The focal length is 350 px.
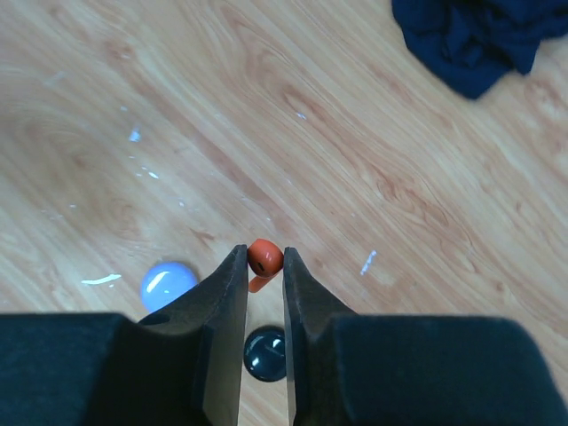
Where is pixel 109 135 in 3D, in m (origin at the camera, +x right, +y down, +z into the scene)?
(-0.162, -0.071, 0.323)

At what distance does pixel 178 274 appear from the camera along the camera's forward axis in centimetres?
30.1

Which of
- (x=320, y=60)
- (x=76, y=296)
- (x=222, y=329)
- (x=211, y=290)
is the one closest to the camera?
(x=222, y=329)

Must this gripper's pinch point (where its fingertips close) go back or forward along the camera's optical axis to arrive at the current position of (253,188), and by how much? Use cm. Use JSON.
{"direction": "forward", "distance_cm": 18.0}

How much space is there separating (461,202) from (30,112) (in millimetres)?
424

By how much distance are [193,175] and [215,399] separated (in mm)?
275

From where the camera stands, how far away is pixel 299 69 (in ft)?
1.12

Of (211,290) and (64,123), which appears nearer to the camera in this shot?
(211,290)

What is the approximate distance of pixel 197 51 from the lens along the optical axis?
1.098ft

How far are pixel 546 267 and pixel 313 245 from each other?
0.24 m

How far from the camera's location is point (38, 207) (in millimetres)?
314

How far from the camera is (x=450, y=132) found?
347 mm

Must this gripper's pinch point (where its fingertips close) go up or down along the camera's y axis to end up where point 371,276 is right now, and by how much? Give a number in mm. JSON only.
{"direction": "down", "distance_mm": 44}

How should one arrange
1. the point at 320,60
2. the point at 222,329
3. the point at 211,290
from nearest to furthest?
the point at 222,329, the point at 211,290, the point at 320,60

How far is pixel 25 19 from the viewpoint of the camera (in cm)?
32.5

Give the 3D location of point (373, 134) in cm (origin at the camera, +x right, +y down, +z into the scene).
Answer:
(9.1, -7.5, 34.1)

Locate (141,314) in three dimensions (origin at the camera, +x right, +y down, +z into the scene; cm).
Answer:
(-12.8, 9.5, 31.4)

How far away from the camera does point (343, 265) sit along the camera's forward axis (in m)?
0.33

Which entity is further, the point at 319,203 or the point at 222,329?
the point at 319,203

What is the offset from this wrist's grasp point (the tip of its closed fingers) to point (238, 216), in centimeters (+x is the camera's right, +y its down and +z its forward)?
(-3.4, -1.4, 17.8)

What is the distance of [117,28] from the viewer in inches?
13.02

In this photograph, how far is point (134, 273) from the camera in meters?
0.32

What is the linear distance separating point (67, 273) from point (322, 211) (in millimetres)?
243

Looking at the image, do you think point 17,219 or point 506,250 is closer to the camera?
point 17,219

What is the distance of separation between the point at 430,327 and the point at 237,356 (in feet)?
0.28

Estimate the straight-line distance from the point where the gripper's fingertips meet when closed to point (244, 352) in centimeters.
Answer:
18.8

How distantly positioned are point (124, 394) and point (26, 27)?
0.41m
